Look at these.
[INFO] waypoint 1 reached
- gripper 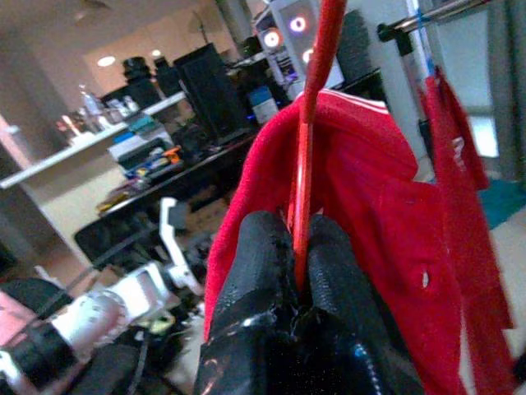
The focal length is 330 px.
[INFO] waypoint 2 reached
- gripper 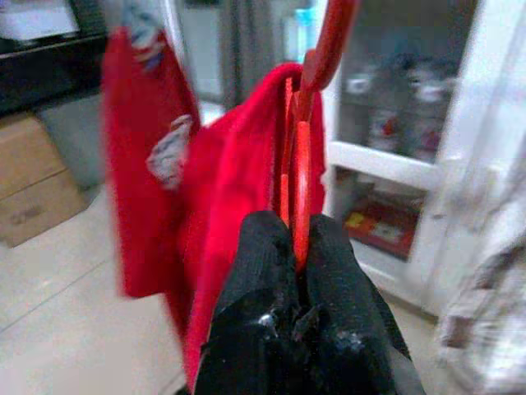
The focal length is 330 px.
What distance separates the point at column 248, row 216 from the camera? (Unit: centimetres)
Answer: 8.7
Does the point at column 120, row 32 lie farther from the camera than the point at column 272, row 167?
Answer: yes
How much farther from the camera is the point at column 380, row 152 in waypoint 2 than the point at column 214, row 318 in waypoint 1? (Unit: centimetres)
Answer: 72.0
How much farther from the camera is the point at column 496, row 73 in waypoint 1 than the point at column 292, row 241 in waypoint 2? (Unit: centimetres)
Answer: 92.9
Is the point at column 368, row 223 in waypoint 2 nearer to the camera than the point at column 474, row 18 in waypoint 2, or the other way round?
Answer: point at column 474, row 18 in waypoint 2
